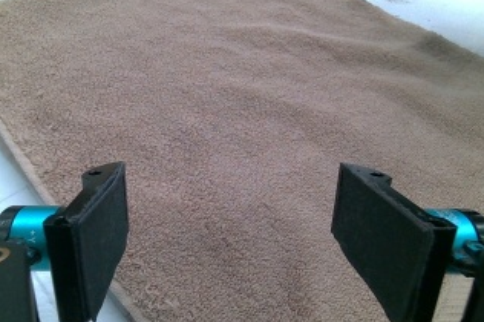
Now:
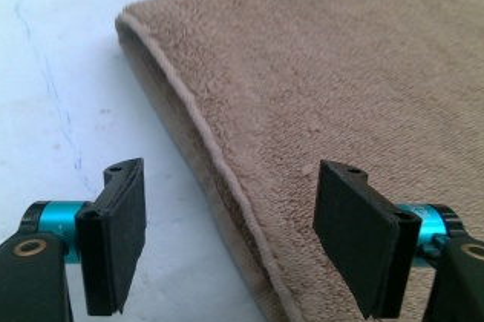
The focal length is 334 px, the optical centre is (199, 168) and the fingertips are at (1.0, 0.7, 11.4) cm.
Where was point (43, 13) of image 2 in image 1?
out of view
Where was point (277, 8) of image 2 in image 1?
[33, 15]
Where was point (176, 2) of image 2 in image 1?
out of view
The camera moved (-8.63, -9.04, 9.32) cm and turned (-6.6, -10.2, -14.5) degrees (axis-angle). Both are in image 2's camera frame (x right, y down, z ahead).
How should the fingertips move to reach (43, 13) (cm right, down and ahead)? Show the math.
In image 1: out of view, so can't triangulate
Depth by eye ≈ 18.3 cm
Right of the camera = (x - centre x) * depth / focal length = (43 - 199) * 18.3 / 334 = -8.5 cm
Down from the camera = (y - centre y) * depth / focal length = (13 - 168) * 18.3 / 334 = -8.5 cm
From the fingertips = (right, down, depth) - fingertips = (-8.5, -8.5, 18.3) - (1.0, 0.7, 11.4) = (-9.5, -9.2, 6.9) cm
Between the fingers? no
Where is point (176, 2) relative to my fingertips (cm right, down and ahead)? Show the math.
In image 1: out of view, so can't triangulate
Depth by eye ≈ 17.1 cm
Right of the camera = (x - centre x) * depth / focal length = (176 - 199) * 17.1 / 334 = -1.2 cm
Down from the camera = (y - centre y) * depth / focal length = (2 - 168) * 17.1 / 334 = -8.5 cm
From the fingertips = (right, down, depth) - fingertips = (-1.2, -8.5, 17.1) - (1.0, 0.7, 11.4) = (-2.2, -9.2, 5.7) cm
Between the fingers? no
